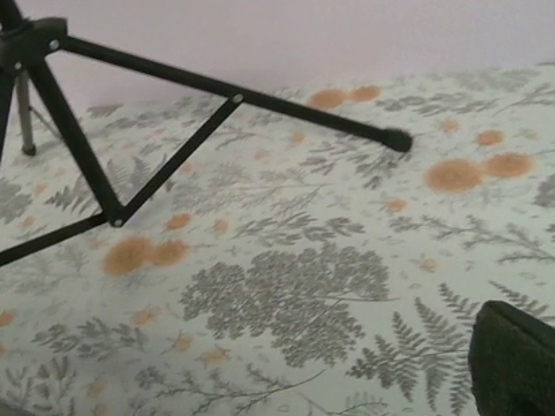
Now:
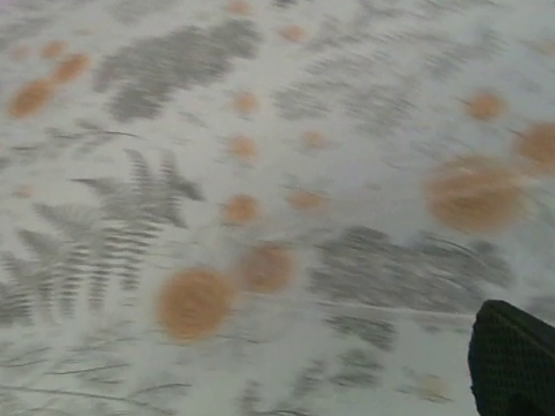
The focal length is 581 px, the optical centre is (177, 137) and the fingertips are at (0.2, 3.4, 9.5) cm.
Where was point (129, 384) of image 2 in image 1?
out of view
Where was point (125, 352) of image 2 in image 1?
out of view
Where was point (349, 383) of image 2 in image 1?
out of view
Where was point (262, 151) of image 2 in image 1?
out of view
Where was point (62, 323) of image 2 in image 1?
out of view
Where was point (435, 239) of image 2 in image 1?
out of view
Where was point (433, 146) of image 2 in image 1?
out of view
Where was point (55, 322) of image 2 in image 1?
[438, 412]
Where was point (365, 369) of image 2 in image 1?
out of view
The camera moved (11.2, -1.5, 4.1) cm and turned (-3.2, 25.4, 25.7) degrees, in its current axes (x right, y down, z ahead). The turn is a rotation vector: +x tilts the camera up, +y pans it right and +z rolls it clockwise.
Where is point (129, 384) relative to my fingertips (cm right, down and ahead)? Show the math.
In image 1: out of view, so can't triangulate
Estimated depth ≈ 28.2 cm
Right of the camera = (x - centre x) * depth / focal length = (129 - 177) * 28.2 / 581 = -2.3 cm
Down from the camera = (y - centre y) * depth / focal length = (384 - 137) * 28.2 / 581 = 12.0 cm
Offset = (right, down, depth) - fingertips = (-2.3, 12.0, 28.2) - (0.2, 3.4, 9.5) = (-2.5, 8.6, 18.7) cm
Would the fingertips close on that exact spot? no
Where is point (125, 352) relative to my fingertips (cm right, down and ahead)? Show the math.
In image 1: out of view, so can't triangulate
Estimated depth ≈ 29.4 cm
Right of the camera = (x - centre x) * depth / focal length = (125 - 177) * 29.4 / 581 = -2.6 cm
Down from the camera = (y - centre y) * depth / focal length = (352 - 137) * 29.4 / 581 = 10.9 cm
Offset = (right, down, depth) - fingertips = (-2.6, 10.9, 29.4) - (0.2, 3.4, 9.5) = (-2.8, 7.5, 19.9) cm
Would the fingertips close on that exact spot? no
